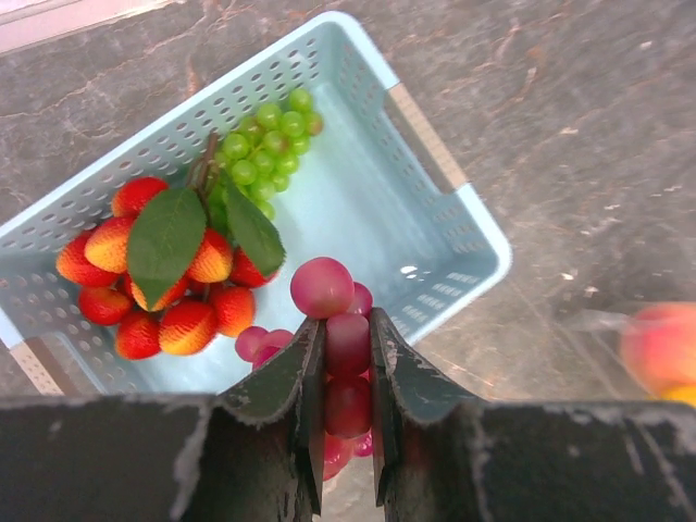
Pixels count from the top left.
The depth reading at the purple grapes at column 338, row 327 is 12.0 centimetres.
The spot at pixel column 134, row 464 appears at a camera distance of 3.1 centimetres.
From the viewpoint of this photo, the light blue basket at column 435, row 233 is 35.4 centimetres away.
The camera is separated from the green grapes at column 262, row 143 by 31.9 centimetres.
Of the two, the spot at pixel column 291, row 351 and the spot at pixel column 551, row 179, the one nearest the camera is the spot at pixel column 291, row 351.
